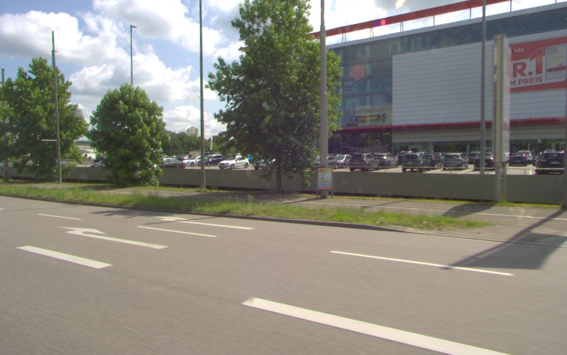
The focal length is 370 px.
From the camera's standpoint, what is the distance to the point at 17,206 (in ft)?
55.3

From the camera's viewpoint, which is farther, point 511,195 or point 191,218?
point 511,195

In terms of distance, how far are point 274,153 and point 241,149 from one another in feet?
5.24

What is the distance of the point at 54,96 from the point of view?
3381 cm

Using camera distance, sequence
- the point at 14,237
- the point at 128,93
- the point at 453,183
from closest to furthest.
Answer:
the point at 14,237 < the point at 453,183 < the point at 128,93

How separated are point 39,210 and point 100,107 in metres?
11.4

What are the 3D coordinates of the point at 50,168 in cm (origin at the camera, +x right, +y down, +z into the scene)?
(-2033, -81, 3351)

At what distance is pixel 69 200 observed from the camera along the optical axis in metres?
18.4

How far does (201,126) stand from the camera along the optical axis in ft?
66.7

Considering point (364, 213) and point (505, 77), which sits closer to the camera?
point (364, 213)

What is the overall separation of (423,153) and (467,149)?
8.00 metres

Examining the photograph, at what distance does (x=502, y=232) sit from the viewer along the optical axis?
838 centimetres

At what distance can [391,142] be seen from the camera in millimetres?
73704

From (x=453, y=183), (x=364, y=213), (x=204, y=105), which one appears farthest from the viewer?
(x=204, y=105)

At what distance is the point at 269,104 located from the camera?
678 inches

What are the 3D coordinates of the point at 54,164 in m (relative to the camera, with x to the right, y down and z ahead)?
(-20.40, -1.18, 34.14)

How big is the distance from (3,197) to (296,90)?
57.9ft

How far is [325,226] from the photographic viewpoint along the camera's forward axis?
1006 cm

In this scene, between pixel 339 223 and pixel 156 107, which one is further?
pixel 156 107

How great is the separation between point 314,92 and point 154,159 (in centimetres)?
1472

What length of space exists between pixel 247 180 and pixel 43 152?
1892 centimetres

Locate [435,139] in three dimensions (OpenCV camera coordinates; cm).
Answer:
(2927, -702, 6875)

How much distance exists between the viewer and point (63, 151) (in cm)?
3420
